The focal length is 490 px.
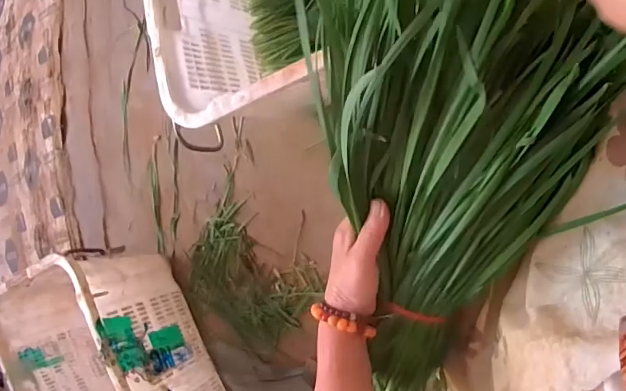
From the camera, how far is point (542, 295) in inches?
14.57

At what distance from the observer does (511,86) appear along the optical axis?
34.7 centimetres

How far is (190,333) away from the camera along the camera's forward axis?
1.20m

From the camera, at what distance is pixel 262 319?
1.11 meters

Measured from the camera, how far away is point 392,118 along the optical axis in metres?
0.37

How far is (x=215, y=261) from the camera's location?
46.11 inches

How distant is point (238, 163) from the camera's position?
3.698 ft

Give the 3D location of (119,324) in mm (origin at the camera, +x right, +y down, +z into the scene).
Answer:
(-416, 270, 950)

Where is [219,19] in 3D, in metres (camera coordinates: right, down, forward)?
(-0.189, -0.324, 0.880)

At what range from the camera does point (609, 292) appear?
1.010 feet

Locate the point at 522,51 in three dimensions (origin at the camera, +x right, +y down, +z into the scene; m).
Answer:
(0.161, -0.113, 0.345)

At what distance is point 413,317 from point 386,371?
6.6cm

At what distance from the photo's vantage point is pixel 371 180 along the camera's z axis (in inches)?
15.21

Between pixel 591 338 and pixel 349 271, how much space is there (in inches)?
7.62

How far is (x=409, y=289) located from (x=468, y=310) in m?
0.08
